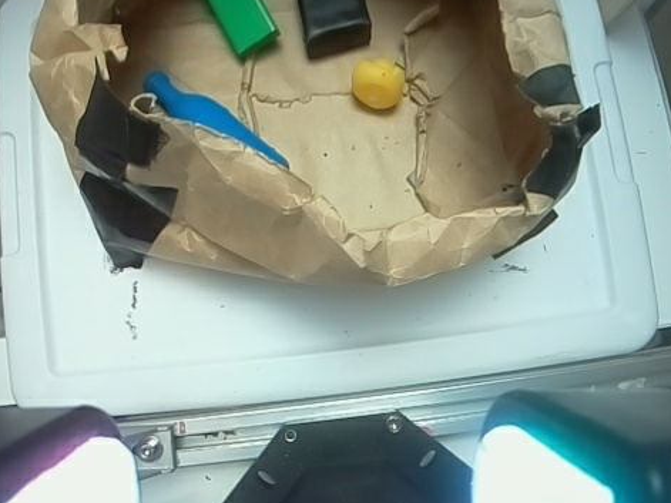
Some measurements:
distance camera to the surface at (17, 63) - 29.9 centimeters
the surface at (17, 63) to the surface at (544, 251) straight line - 37.2 centimeters
the yellow duck at pixel (378, 83) depth estimate - 28.2 centimeters
the white lid at pixel (287, 334) distance to camera - 28.5 centimeters
depth of the black square block at pixel (331, 9) - 29.0 centimeters
